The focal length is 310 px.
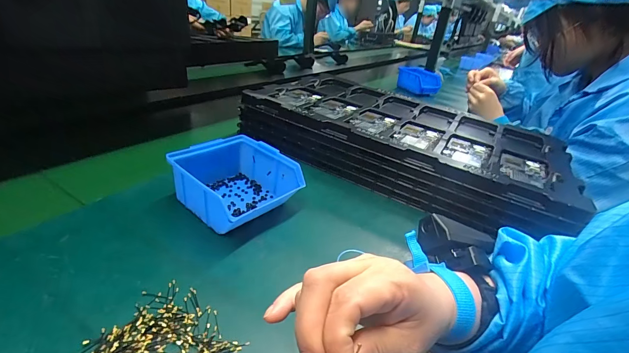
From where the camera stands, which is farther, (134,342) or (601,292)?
(134,342)

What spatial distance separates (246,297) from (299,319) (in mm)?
164

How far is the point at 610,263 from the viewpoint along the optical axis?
17.5 centimetres

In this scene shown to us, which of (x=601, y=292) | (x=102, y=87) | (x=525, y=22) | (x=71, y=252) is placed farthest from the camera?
(x=102, y=87)

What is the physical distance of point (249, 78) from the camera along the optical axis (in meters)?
1.156

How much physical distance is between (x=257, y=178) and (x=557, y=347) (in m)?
0.374

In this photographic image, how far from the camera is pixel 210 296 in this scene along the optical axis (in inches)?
11.41

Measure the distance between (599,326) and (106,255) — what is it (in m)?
0.389

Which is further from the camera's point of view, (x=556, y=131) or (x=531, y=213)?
(x=556, y=131)

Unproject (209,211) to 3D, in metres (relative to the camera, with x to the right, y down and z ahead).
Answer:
(-0.126, 0.042, 0.372)

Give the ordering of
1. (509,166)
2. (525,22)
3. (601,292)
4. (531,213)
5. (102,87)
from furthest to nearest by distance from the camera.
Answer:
1. (102,87)
2. (525,22)
3. (509,166)
4. (531,213)
5. (601,292)

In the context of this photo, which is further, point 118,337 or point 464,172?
point 464,172

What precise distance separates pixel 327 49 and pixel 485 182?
5.856ft

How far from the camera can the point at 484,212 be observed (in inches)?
16.87

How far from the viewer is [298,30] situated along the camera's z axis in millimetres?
1907

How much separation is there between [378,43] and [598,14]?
2151 mm

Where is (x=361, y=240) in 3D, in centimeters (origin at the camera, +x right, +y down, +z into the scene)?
(6.1, 8.3, 39.8)

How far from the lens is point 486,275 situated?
0.260 metres

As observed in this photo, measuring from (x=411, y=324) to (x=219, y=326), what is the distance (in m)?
0.174

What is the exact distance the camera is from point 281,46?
1.885 metres

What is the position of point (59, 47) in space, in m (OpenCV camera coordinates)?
(-0.526, -0.268, 0.640)

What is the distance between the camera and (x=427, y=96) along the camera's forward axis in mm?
1090

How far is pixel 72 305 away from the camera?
0.267 metres
